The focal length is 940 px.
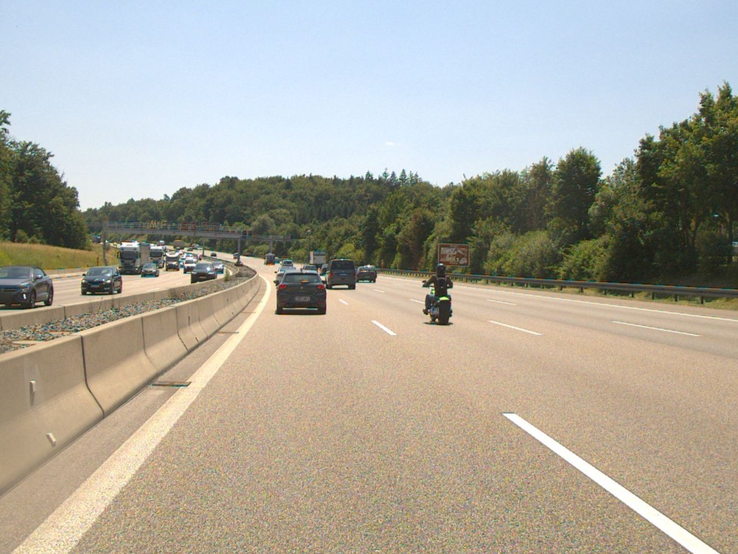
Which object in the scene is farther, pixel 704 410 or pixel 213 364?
pixel 213 364

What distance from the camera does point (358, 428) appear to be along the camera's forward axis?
893 centimetres

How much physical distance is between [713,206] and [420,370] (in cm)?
5574

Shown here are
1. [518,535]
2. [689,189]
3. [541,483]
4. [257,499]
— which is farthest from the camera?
[689,189]

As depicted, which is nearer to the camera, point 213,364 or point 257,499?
point 257,499

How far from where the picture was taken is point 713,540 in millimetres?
5421

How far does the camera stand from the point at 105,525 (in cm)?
550

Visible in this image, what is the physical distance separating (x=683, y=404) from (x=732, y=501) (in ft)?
15.3

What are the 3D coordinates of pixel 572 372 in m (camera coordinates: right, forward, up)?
(3.00, 14.02, -1.34)

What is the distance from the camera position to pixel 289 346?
18.2m

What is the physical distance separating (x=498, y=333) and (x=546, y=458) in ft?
47.3

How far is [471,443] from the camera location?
8.31 m

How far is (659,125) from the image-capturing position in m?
63.8

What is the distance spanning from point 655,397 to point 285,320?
638 inches

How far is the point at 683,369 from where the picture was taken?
47.4 feet

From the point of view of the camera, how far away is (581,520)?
5.91 meters

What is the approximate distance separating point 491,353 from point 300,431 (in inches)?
341

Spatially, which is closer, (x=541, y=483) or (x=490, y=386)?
(x=541, y=483)

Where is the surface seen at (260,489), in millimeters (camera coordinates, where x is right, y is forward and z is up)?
(-748, 6442, -1393)

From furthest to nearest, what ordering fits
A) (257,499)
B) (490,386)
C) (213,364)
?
1. (213,364)
2. (490,386)
3. (257,499)

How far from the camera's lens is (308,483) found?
21.9ft

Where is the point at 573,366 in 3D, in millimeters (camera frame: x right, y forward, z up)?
(3197, 14896, -1332)

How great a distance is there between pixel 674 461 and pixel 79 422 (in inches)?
200
